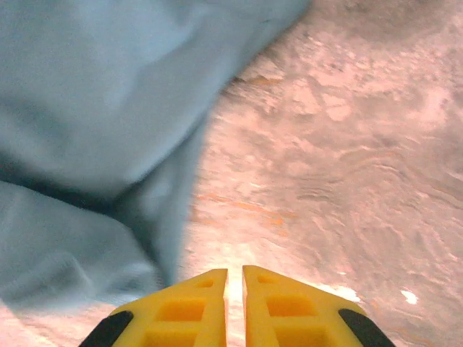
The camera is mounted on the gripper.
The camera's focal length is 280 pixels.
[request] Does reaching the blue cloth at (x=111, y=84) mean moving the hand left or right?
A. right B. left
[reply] B
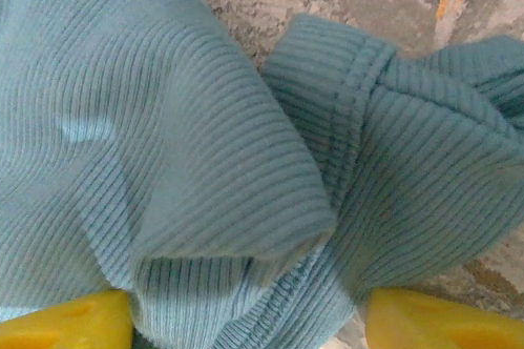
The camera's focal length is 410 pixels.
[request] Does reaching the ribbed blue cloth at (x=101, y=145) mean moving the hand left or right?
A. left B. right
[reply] A
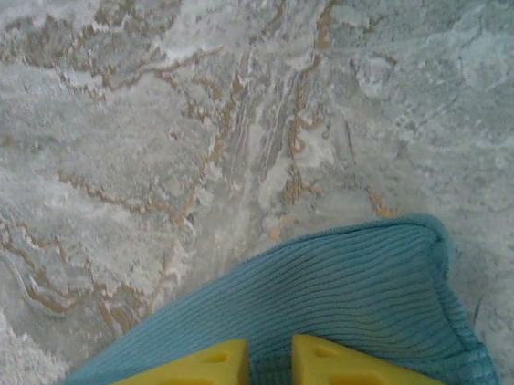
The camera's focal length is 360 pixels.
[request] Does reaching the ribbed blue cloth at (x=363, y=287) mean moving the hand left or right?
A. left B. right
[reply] B
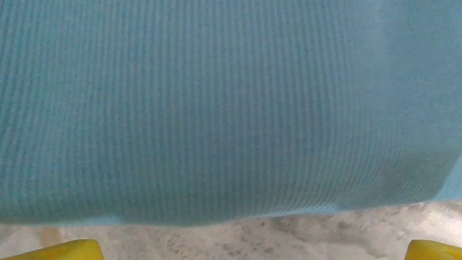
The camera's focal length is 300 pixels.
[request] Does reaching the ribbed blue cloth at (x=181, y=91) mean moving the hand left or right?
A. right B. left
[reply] B
